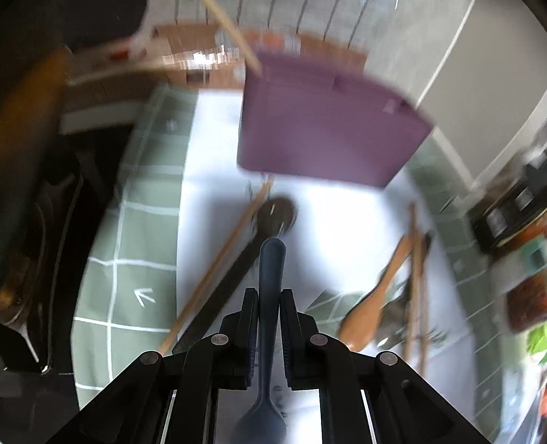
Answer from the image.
The scene depth at the surface at (102, 355) is 9.9 cm.
The Euclidean distance from the surface at (256, 226) to the surface at (125, 365) measures 14.9 cm.
Of the surface at (201, 345) and the surface at (256, 226), the more remote from the camera is the surface at (256, 226).
Measured in 3D, the distance from the surface at (201, 345) to the surface at (412, 141) is 23.9 cm.
The surface at (443, 309) appears at a camera distance of 18.7 cm.
Of the surface at (390, 82) and the surface at (125, 365), the shallower in depth is the surface at (125, 365).
Looking through the camera, the surface at (412, 141) is about 19.0 cm away.
